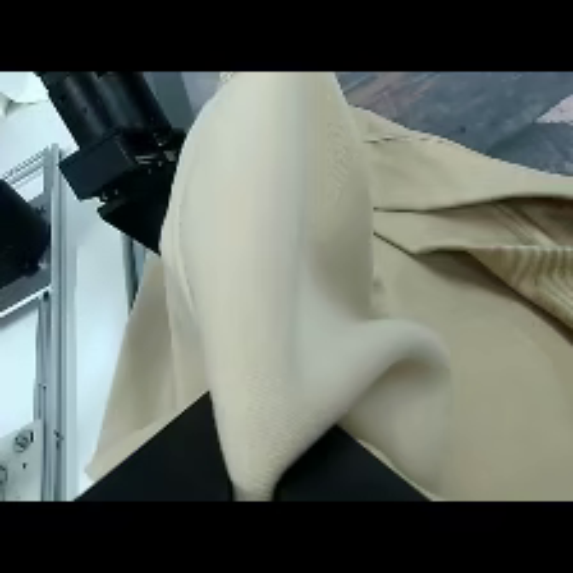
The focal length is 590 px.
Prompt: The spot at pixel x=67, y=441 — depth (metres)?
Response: ~0.500 metres

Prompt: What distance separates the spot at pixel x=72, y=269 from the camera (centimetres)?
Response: ~65.4 centimetres

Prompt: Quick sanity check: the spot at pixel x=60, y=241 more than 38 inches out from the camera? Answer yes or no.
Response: no

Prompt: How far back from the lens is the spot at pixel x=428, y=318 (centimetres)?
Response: ~40.5 centimetres

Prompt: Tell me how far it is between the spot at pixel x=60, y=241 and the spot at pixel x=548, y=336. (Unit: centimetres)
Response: ~52.8 centimetres

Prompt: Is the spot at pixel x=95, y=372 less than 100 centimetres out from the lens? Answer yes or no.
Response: yes

